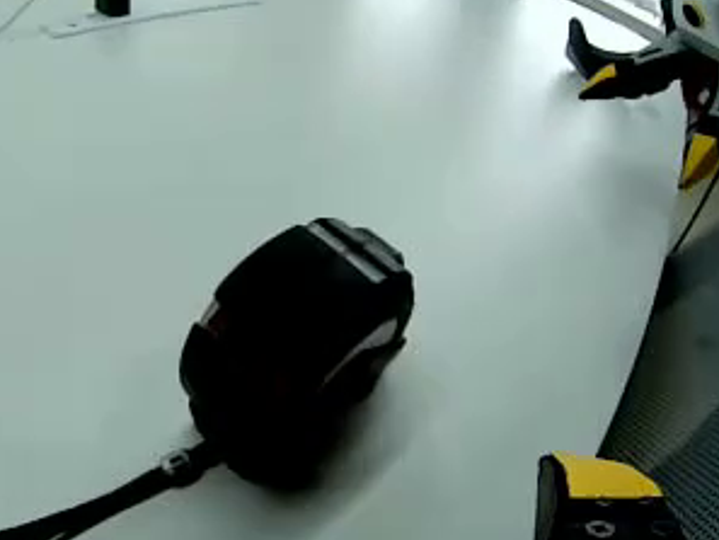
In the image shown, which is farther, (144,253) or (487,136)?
(487,136)

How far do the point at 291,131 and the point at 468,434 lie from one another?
0.266 metres

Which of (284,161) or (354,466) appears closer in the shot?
(354,466)

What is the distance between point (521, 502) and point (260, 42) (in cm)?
51.8

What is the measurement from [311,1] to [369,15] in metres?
0.095

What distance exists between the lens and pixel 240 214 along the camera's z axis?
303 millimetres

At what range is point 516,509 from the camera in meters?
0.209

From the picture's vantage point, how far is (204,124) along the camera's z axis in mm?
371

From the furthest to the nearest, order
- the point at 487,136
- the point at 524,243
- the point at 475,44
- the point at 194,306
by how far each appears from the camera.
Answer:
the point at 475,44 > the point at 487,136 > the point at 524,243 > the point at 194,306

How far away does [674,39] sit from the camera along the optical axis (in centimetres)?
39.6

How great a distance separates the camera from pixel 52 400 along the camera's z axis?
184 millimetres

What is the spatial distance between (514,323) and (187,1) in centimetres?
60.0

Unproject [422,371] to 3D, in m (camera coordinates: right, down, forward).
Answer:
(0.032, 0.051, 0.253)

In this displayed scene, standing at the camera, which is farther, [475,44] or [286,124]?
[475,44]

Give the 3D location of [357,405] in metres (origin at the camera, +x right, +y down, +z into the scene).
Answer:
(0.000, 0.060, 0.224)

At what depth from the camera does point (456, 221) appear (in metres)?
0.356

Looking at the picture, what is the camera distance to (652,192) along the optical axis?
50.4 centimetres

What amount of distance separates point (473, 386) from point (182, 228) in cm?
18.2

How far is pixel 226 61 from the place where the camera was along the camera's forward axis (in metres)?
0.471

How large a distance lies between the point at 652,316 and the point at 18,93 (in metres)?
0.556

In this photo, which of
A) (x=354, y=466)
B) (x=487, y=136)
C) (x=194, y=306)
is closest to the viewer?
(x=354, y=466)

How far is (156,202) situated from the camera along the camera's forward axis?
0.292 m

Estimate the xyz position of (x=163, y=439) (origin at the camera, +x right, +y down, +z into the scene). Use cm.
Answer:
(-7.7, 7.1, 19.0)
